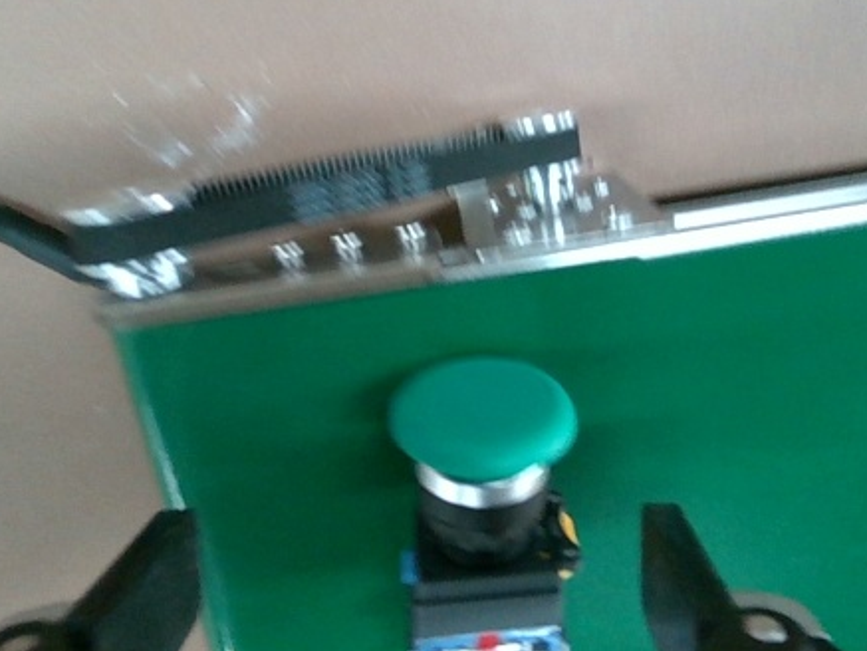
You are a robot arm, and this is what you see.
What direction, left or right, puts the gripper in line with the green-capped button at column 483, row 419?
right

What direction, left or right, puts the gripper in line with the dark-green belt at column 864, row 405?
right

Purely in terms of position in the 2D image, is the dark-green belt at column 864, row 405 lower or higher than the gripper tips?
higher

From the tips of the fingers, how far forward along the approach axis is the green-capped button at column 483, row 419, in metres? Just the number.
0.013

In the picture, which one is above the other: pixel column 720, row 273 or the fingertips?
pixel column 720, row 273

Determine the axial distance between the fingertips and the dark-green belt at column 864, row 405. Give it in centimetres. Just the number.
3.0

